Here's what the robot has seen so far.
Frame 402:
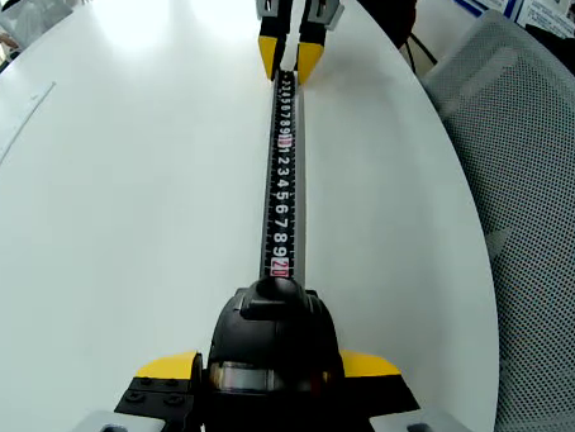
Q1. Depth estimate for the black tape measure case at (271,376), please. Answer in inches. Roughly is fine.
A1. 3 in

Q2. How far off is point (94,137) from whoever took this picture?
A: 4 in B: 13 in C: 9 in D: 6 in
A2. C: 9 in

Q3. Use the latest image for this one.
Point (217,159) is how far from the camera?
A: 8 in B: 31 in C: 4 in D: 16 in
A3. A: 8 in

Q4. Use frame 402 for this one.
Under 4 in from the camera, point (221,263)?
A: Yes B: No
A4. B: No

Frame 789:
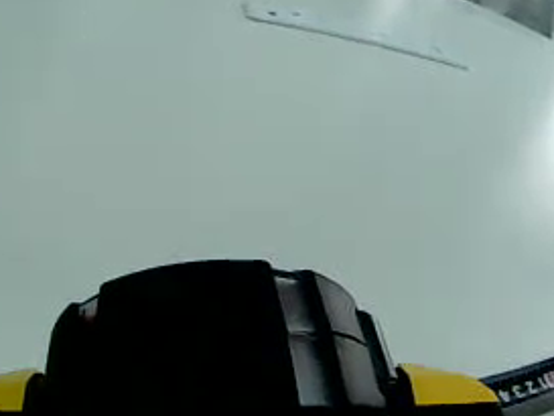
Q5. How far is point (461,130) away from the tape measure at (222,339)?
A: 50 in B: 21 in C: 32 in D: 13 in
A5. D: 13 in

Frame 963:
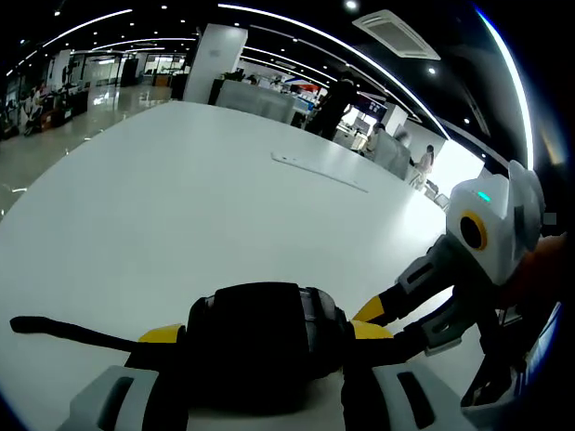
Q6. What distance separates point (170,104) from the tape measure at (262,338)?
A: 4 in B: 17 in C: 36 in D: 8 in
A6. C: 36 in

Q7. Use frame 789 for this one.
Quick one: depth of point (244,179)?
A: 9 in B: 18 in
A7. A: 9 in

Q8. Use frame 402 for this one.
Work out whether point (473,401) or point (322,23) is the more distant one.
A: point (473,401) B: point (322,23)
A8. B: point (322,23)

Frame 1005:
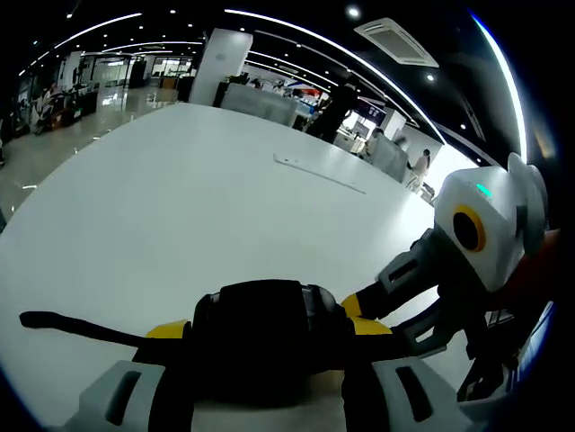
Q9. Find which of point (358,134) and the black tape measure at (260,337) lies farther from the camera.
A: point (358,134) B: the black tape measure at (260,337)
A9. A: point (358,134)

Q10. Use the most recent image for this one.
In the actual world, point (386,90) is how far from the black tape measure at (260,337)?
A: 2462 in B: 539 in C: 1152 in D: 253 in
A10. D: 253 in

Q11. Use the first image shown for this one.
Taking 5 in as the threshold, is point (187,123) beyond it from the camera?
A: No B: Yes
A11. B: Yes

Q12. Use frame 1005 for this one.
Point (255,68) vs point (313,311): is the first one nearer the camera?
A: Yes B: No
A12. B: No

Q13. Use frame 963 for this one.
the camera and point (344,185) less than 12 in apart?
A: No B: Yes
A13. A: No

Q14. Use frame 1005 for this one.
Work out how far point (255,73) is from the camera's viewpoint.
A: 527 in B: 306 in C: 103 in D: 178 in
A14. D: 178 in

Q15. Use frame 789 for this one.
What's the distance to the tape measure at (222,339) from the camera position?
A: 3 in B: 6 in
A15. A: 3 in

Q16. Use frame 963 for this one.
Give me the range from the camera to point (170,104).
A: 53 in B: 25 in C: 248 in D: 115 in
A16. B: 25 in

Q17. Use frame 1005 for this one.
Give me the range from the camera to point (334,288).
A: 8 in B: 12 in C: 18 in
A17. A: 8 in

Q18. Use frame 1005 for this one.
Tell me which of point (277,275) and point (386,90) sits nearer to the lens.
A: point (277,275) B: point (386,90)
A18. A: point (277,275)

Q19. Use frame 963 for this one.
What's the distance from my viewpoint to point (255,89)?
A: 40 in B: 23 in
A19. A: 40 in

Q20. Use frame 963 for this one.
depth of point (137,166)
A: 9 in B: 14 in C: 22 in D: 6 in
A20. A: 9 in

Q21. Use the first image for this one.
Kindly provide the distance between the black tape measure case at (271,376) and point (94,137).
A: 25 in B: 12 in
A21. B: 12 in

